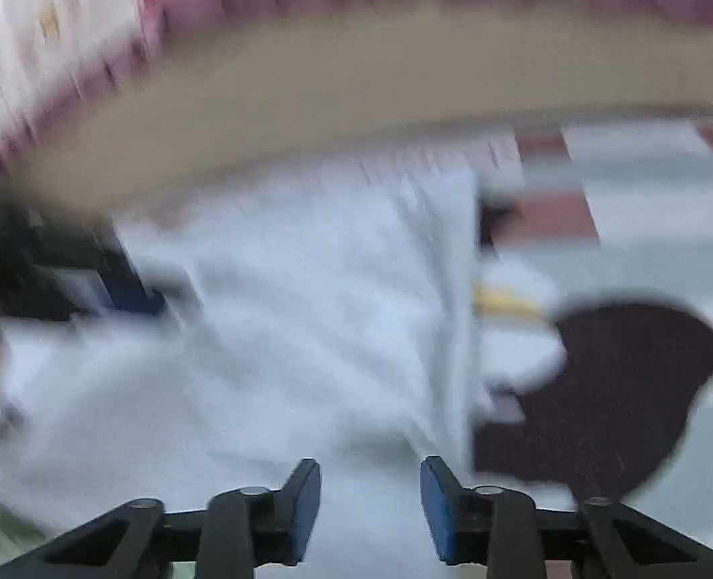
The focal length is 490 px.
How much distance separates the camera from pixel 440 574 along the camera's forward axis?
0.530ft

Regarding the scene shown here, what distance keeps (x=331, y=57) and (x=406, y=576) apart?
490mm

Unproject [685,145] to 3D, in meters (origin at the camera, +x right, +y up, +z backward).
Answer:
(0.293, 0.141, -0.364)

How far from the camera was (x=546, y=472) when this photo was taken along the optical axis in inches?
7.19

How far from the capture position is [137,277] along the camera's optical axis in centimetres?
23.6

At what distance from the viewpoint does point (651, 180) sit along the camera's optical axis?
13.14 inches

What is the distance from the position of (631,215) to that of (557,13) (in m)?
0.245

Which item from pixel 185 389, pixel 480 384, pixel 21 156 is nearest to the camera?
pixel 480 384

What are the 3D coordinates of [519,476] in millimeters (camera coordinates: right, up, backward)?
(67, -75, -185)

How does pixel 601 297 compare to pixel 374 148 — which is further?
pixel 374 148

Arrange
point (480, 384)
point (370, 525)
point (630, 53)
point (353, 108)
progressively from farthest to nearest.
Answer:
point (353, 108) > point (630, 53) > point (480, 384) > point (370, 525)

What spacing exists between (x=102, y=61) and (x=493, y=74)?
46.3 centimetres

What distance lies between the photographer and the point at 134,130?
59.7cm

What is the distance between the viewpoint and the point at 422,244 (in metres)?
0.346

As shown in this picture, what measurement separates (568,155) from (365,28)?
0.240m

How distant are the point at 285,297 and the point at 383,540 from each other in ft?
0.603

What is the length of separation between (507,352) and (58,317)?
24.1 centimetres

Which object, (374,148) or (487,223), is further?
(374,148)

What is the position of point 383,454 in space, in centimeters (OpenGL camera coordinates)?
(1.2, -7.5, -21.7)

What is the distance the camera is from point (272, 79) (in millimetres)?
522

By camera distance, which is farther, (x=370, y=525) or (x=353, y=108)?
(x=353, y=108)

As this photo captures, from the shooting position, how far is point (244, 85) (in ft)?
1.749

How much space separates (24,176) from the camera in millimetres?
678
